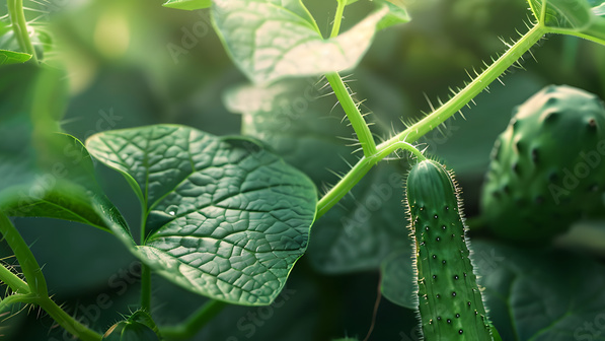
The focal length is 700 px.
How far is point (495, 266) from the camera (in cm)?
30.3
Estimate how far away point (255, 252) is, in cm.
22.2
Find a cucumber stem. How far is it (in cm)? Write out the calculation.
Position in the image: (429, 119)
Edge pixels: (315, 214), (548, 29)
Apparent span = √((548 − 315)² + (214 − 29)²) = 298 px
True span ≈ 10.3 cm
Depth = focal length × true span ÷ apparent span = 700 × 10.3 ÷ 298 = 24.2 cm
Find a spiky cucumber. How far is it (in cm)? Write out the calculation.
Position in the image: (550, 164)
Edge pixels: (504, 237), (595, 95)
Apparent span = √((595 − 504)² + (237 − 95)²) = 169 px
True span ≈ 6.9 cm
Depth = focal length × true span ÷ apparent span = 700 × 6.9 ÷ 169 = 28.6 cm
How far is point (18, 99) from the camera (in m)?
0.281
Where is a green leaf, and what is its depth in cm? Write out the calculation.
Position in the image: (213, 210)
Edge pixels: (99, 133), (292, 263)
Apparent span = √((292 − 99)² + (263 − 133)²) = 233 px
True span ≈ 7.9 cm
Depth = focal length × true span ÷ apparent span = 700 × 7.9 ÷ 233 = 23.7 cm
